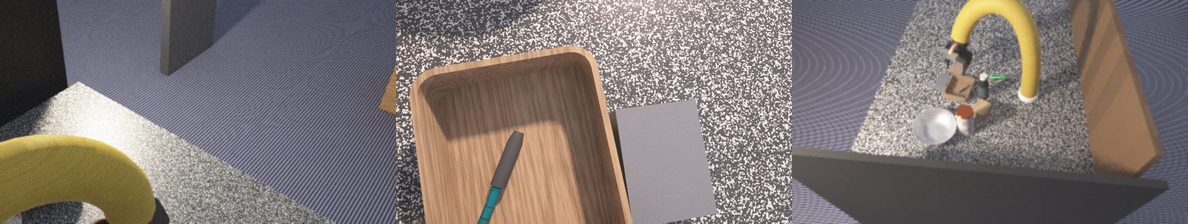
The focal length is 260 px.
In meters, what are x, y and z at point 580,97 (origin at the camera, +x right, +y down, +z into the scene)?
(-0.010, -0.011, 0.186)

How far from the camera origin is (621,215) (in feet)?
0.518

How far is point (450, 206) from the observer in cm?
16.0

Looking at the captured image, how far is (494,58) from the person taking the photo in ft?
0.505

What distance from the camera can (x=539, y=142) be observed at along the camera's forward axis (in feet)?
0.586

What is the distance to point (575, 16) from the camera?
0.649 feet

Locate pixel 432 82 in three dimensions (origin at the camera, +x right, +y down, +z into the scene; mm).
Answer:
(-97, -17, 156)

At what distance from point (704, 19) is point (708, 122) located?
8.3 centimetres

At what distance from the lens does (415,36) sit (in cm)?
18.4

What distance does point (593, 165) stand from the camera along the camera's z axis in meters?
0.180

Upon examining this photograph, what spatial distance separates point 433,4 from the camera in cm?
18.8

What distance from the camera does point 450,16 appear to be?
18.8 cm

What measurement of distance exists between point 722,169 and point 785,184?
5.1 cm

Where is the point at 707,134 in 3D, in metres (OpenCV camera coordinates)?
(0.086, 0.017, 0.195)
